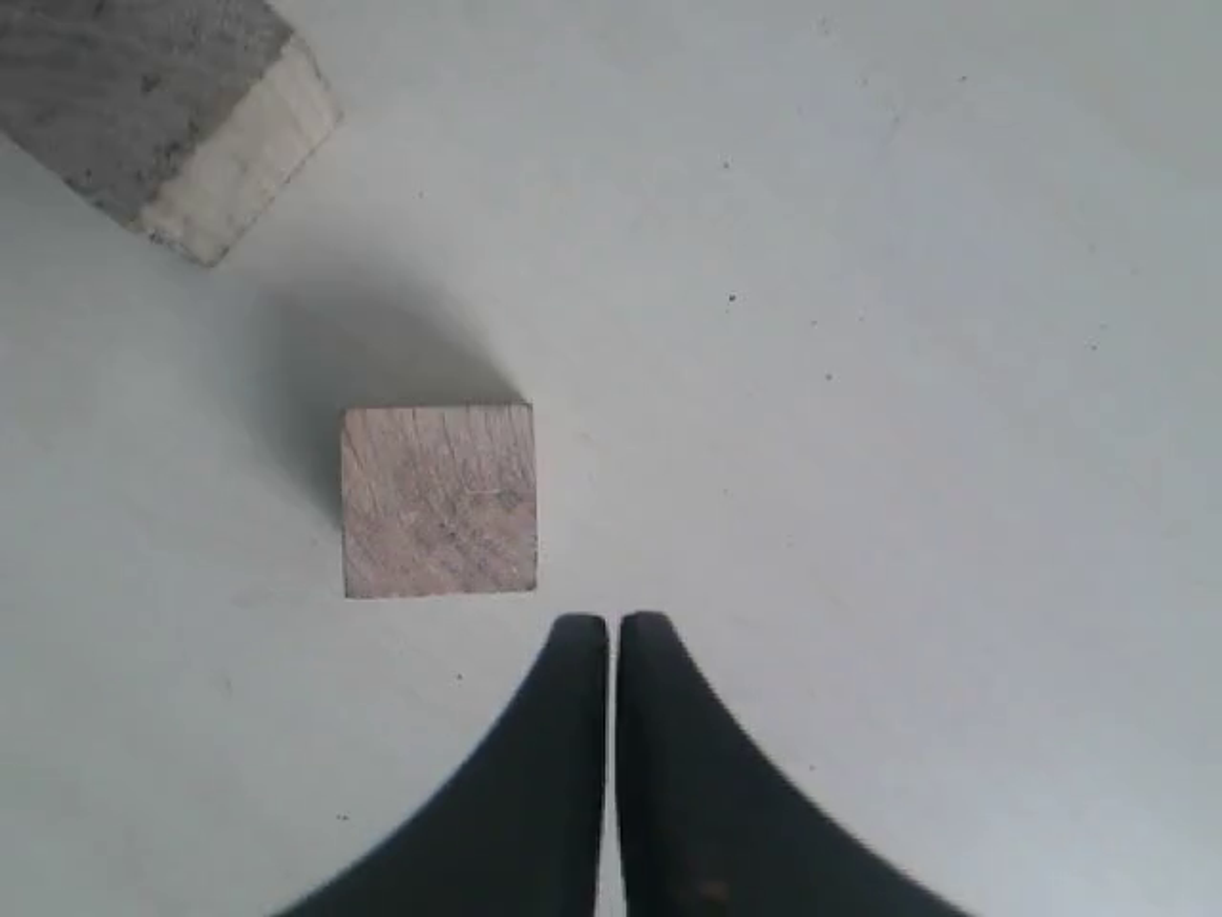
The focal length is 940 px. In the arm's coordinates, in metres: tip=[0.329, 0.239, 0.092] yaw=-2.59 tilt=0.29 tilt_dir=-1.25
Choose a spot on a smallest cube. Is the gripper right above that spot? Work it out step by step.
Smallest cube: pixel (442, 497)
Where the gripper would land: (566, 515)
Offset right in the picture ≈ -0.026 m
Offset up in the picture ≈ 0.011 m
Picture right, in the arm's axes = (cos(yaw), sin(yaw)) = (cos(-2.59), sin(-2.59)) = (-0.852, -0.524)
Picture up, in the arm's axes = (-sin(yaw), cos(yaw)) = (0.524, -0.852)
Move = offset right × picture right + offset up × picture up = -0.026 × (-0.852, -0.524) + 0.011 × (0.524, -0.852) = (0.028, 0.004) m
New position = tip + move = (0.329, 0.239) + (0.028, 0.004) = (0.357, 0.243) m
Length of the move = √(0.028² + 0.004²) = 0.028 m
Lined up (within 0.02 m)? 0.028 ≥ 0.02, so no
